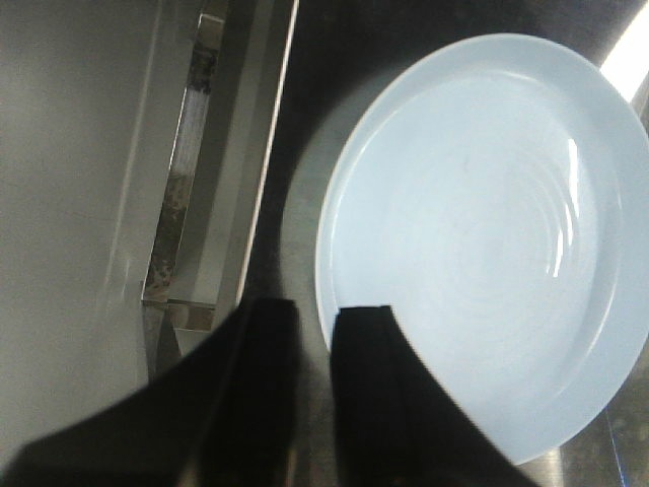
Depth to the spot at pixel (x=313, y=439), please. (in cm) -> From where the picture was taken, the spot at pixel (x=313, y=439) is about 22.4 centimetres away.
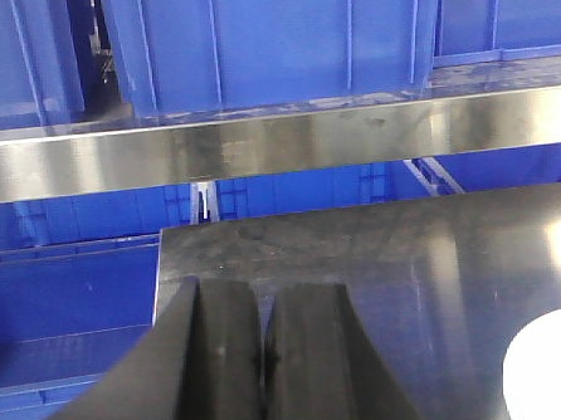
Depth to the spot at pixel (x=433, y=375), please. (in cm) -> From where the picture was taken, the spot at pixel (x=433, y=375) is about 41.7 centimetres away.
